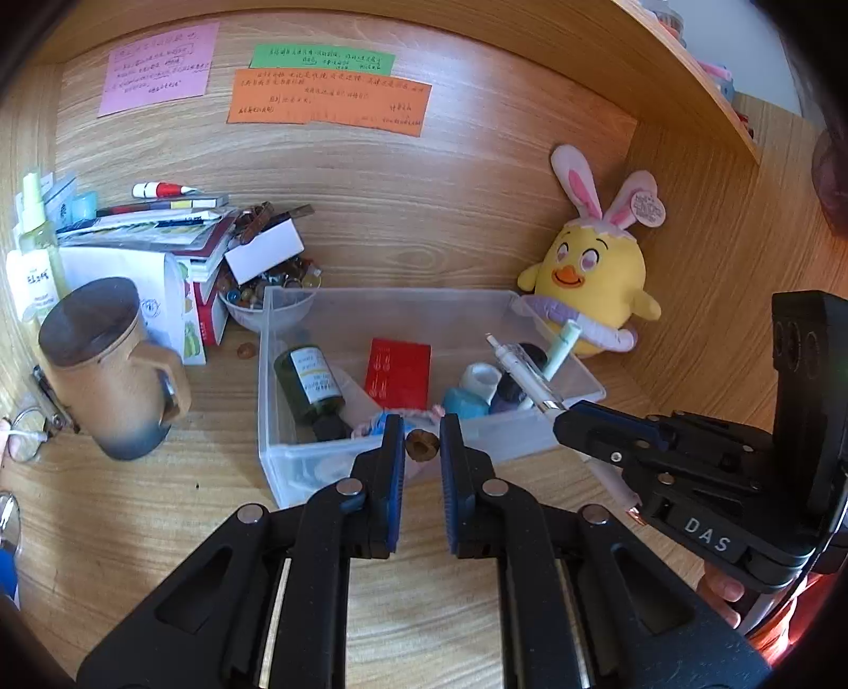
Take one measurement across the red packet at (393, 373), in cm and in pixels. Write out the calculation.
Actual size ~ 5.5 cm
Endpoints: (367, 372), (429, 375)
Size in pixels = sqrt((429 - 367)**2 + (375 - 372)**2) = 62 px
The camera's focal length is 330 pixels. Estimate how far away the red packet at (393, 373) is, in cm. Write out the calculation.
Distance = focal length * actual size / size in pixels = 330 * 5.5 / 62 = 29.3 cm
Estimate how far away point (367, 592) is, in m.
0.156
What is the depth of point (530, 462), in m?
0.264
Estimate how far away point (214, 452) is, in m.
0.203
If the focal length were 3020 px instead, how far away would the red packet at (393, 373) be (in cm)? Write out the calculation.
Distance = focal length * actual size / size in pixels = 3020 * 5.5 / 62 = 267.9 cm
